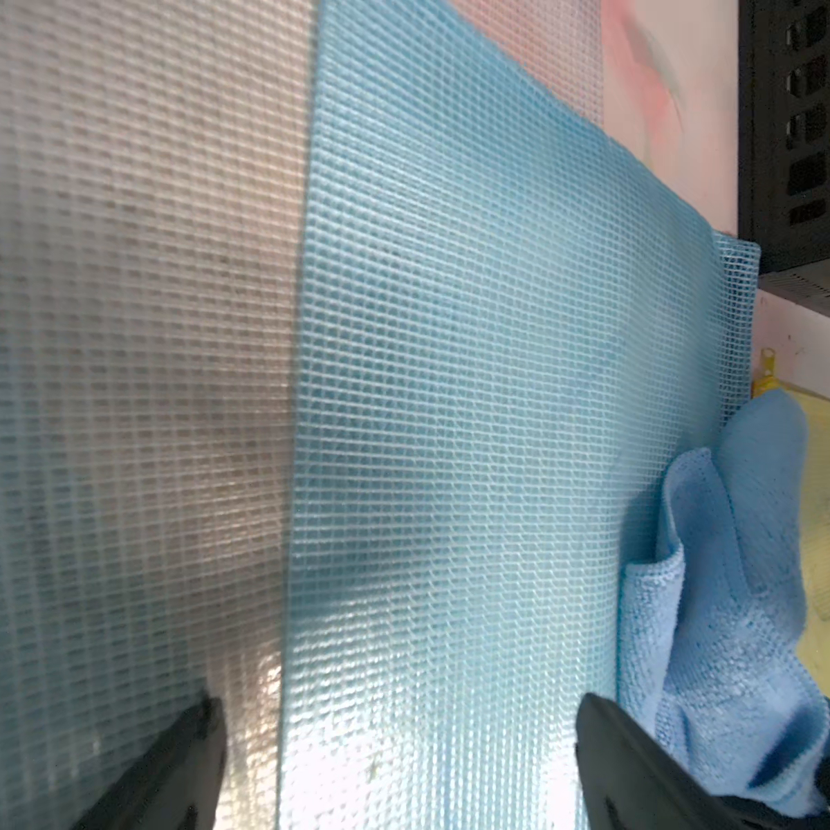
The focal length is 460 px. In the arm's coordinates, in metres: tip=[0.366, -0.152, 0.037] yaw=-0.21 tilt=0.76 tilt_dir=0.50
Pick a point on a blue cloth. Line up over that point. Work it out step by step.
Blue cloth: pixel (715, 684)
Where the gripper would land: (351, 659)
Error right in the image ≈ 0.140 m
Error up in the image ≈ -0.038 m
Image right, in the arm's axes = (cos(yaw), sin(yaw)) = (cos(-0.21), sin(-0.21)) = (0.978, -0.208)
Image up, in the arm's axes = (-sin(yaw), cos(yaw)) = (0.208, 0.978)
Move = error right × image right + error up × image up = 0.140 × (0.978, -0.208) + (-0.038) × (0.208, 0.978) = (0.129, -0.066) m
New position = tip + move = (0.366, -0.152) + (0.129, -0.066) = (0.495, -0.218) m
Distance to move = √(0.129² + (-0.066)²) = 0.145 m
Lined up before the move (within 0.02 m)? 0.145 ≥ 0.02, so no
